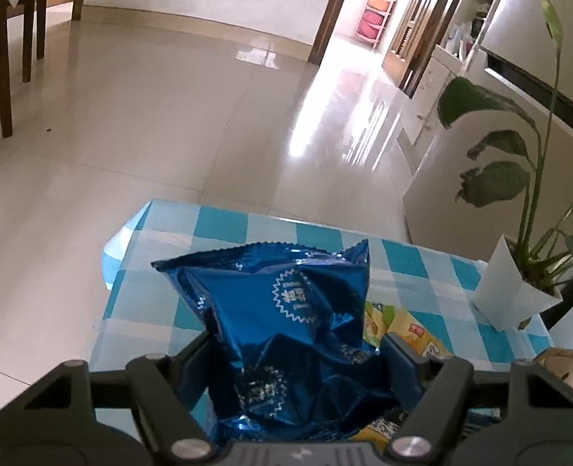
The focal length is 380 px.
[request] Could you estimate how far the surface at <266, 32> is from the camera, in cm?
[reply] The camera is 222.3 centimetres from the surface at <266, 32>.
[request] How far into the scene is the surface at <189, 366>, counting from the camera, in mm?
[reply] The depth is 102 millimetres.
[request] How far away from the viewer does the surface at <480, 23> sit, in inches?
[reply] It's about 44.7 inches away.
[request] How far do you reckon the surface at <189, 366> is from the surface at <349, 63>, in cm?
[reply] ~294.8 centimetres
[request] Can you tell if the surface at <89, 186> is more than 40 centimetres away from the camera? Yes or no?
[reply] yes
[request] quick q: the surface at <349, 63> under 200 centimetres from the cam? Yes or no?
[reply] no
